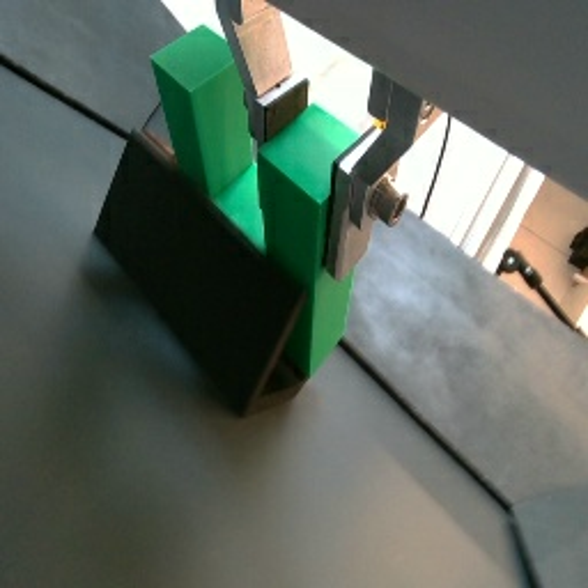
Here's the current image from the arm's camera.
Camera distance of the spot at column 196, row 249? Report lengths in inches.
About 6.6 in.

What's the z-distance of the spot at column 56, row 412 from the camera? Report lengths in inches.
About 3.8 in.

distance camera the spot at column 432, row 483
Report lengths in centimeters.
About 24.3 cm.

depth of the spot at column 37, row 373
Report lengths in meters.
About 0.102 m.

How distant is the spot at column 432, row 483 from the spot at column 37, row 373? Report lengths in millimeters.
About 235 mm.

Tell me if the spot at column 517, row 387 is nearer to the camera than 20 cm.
No.

